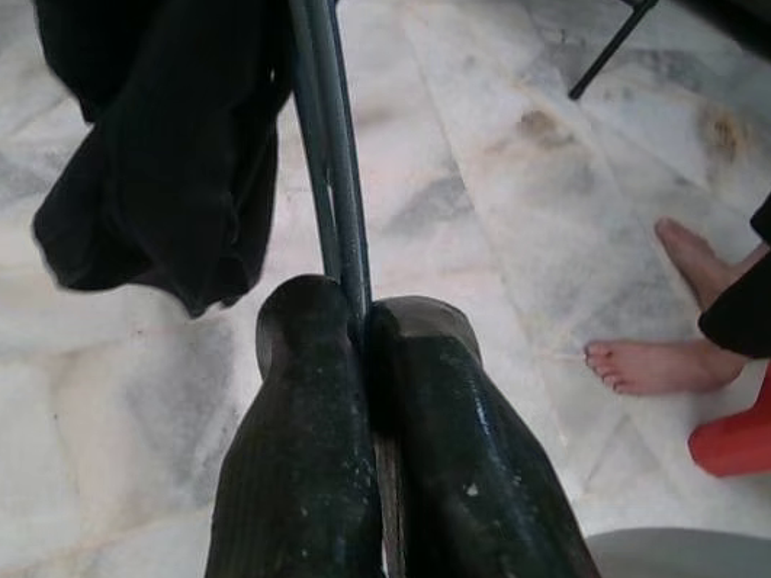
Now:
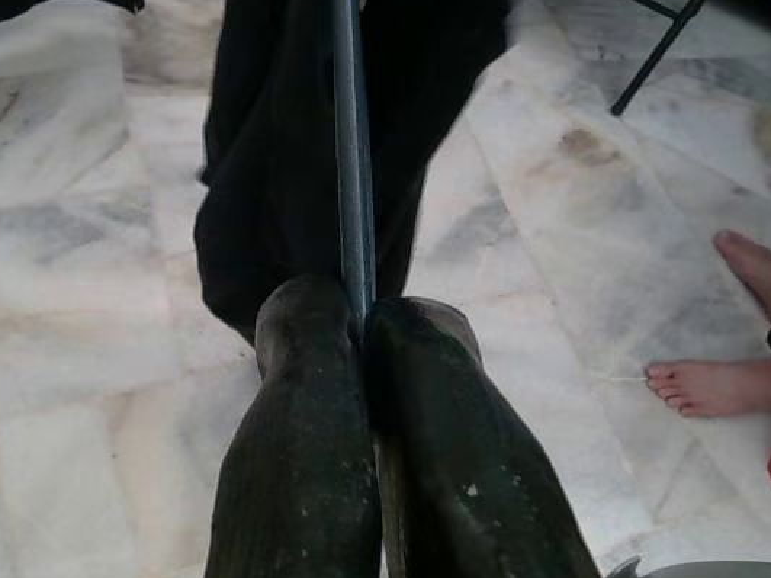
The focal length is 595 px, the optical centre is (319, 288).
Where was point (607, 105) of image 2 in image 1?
[566, 89]
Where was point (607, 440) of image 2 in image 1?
[546, 414]
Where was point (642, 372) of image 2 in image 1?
[582, 350]
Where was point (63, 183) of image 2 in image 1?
[7, 130]
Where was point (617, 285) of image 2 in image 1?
[564, 265]
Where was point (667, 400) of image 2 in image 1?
[603, 377]
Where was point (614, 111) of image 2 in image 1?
[572, 95]
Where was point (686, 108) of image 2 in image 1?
[638, 97]
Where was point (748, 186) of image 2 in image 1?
[690, 178]
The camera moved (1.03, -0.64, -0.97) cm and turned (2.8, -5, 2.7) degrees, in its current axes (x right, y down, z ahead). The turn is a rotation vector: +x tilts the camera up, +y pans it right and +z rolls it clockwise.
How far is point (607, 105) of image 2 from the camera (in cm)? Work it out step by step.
Same point in image 1: (566, 89)
Lens distortion: small
With the camera's turn undone = (566, 89) rotated by (-2.8, 5, -2.7) degrees = (615, 101)
Shift in x = 615 - 607 = 8 px, too small to triangulate
Depth ≈ 117.0 cm
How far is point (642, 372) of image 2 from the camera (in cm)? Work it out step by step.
Same point in image 1: (582, 350)
Lens distortion: small
With the camera's turn undone = (582, 350) rotated by (-2.8, 5, -2.7) degrees = (652, 369)
Shift in x = 652 - 642 = 10 px
Pixels from centre = 652 - 319 = 333 px
Depth = (focal length * move right - pixels from centre * move ahead) / shift = (595 * 1.03 - 333 * (-0.97)) / 10 = (612.85 - (-323.01)) / 10 = 935.86 / 10 = 93.6 cm
